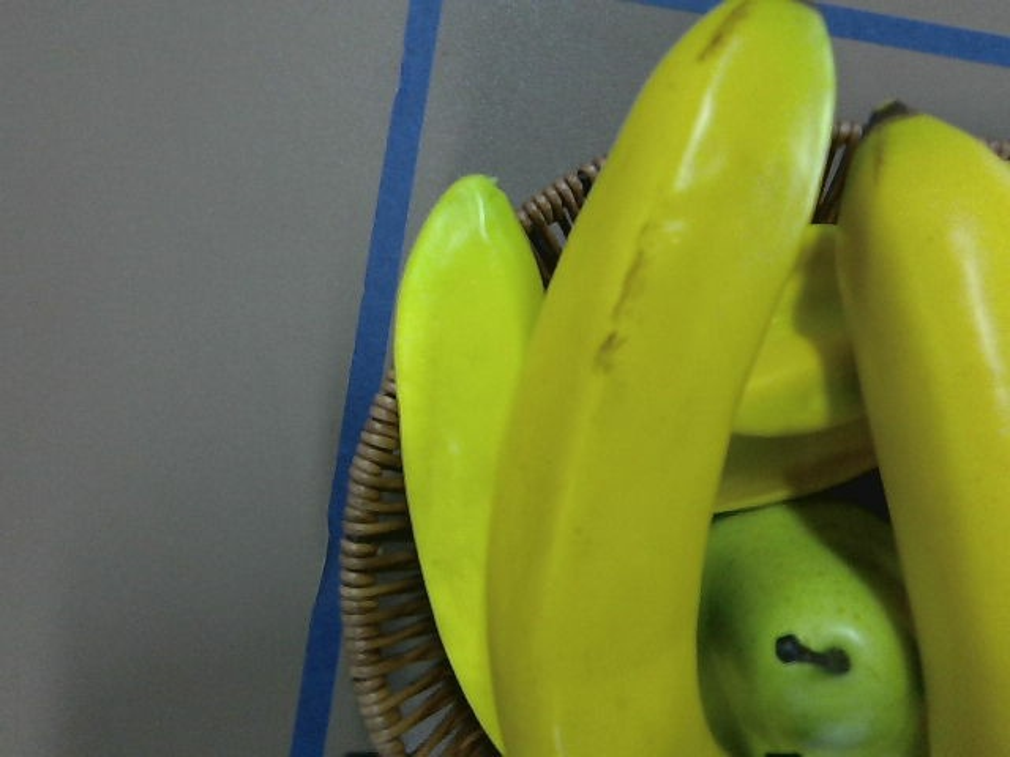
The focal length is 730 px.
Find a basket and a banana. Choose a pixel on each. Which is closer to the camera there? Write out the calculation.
Basket: pixel (415, 710), depth ≈ 19.0 cm
Banana: pixel (685, 240), depth ≈ 11.9 cm
Comparison: 11.9 < 19.0
Closer to the camera: banana
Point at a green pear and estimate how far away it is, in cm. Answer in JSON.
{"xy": [808, 655], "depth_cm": 13.2}
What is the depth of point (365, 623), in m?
0.183
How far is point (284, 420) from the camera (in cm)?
22.5
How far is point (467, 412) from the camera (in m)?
0.154
